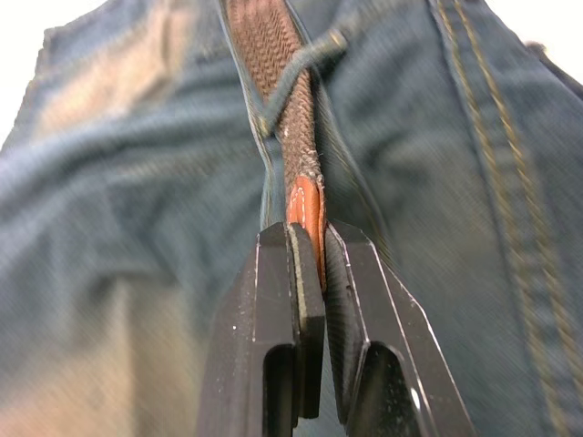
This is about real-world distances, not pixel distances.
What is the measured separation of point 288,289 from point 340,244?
0.68 inches

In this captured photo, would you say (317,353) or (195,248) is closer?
(317,353)

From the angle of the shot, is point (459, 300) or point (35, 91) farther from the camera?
point (35, 91)

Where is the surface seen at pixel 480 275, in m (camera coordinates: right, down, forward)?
(0.066, 0.020, 0.124)

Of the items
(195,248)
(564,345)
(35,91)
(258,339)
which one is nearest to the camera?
(258,339)

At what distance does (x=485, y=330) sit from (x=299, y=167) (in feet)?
0.266

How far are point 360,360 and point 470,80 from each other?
143 mm

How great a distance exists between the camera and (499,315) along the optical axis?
0.117 metres

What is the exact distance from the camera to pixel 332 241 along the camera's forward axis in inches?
3.16

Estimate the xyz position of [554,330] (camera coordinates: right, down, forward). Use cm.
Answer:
(8.1, 3.5, 10.9)

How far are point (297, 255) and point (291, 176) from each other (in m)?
0.040

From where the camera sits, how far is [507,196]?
13.2 centimetres

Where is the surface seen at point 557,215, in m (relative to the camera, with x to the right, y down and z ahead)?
(0.092, -0.001, 0.122)

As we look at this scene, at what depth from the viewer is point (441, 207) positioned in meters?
0.139

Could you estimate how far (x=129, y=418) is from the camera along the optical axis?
161 mm

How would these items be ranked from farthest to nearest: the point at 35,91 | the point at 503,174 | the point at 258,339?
the point at 35,91 → the point at 503,174 → the point at 258,339

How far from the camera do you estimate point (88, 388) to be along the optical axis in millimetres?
180

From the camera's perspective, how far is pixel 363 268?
7.0 cm

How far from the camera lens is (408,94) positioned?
0.499 ft

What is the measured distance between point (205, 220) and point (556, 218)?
0.142 m

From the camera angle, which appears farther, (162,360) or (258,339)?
(162,360)

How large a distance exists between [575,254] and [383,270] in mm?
88

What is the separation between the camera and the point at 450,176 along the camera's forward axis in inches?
5.59
